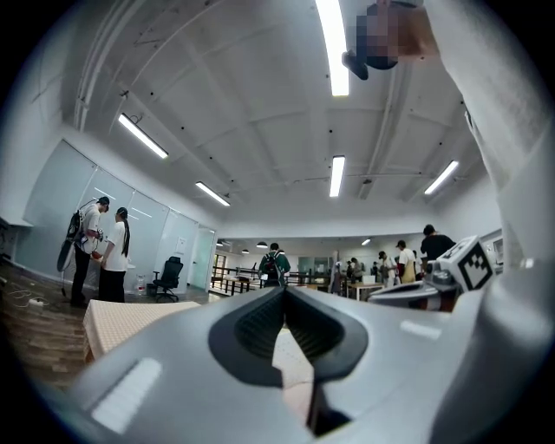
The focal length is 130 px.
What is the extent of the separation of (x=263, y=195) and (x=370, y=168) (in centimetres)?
344.7

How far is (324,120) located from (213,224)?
4446 millimetres

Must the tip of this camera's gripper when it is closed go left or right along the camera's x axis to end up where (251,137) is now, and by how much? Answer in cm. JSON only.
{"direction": "left", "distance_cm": 61.1}

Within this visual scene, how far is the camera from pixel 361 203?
145.94 inches

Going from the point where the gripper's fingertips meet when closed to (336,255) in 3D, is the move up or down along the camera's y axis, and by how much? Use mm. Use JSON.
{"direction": "down", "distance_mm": 840}

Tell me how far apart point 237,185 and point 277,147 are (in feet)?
6.571

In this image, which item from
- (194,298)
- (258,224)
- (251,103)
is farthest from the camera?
(258,224)

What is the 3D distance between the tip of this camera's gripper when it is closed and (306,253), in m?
4.952

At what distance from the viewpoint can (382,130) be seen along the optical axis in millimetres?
1648

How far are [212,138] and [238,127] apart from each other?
0.756 m

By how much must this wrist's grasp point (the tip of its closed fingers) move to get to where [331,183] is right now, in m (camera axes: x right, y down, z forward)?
(0.999, -0.788, 2.287)

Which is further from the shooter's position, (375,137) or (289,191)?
(289,191)

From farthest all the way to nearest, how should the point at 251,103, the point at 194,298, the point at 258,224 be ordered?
the point at 258,224 → the point at 194,298 → the point at 251,103

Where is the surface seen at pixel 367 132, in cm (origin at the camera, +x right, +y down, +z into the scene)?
(170.0, -173.6, 197.4)

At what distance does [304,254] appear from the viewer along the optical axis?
4.814m

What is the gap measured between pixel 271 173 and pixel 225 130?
5.213 ft

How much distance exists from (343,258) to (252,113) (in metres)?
5.441

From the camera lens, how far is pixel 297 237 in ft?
12.685

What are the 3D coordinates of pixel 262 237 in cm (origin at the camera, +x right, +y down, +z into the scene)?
(-56.9, 52.1, 414.0)

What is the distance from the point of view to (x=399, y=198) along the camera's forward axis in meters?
3.404

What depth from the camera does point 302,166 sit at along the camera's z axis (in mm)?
3253

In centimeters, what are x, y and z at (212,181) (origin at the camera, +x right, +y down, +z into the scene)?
(-211.4, -124.2, 375.7)

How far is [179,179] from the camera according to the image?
316.8 cm

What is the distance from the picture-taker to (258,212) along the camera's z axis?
450.3cm

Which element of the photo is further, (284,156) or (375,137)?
(284,156)

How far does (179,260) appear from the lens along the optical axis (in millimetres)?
2778

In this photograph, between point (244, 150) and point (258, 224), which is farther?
point (258, 224)
